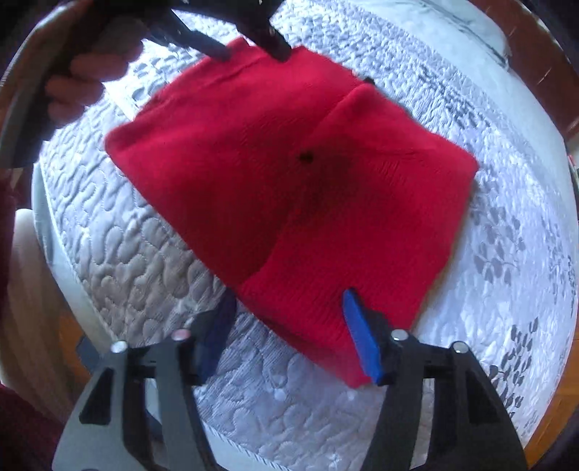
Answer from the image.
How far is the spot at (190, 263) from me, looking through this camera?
~15.5 centimeters
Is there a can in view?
no
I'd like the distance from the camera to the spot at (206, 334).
~7.3 centimeters
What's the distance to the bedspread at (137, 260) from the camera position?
~15.1 centimeters
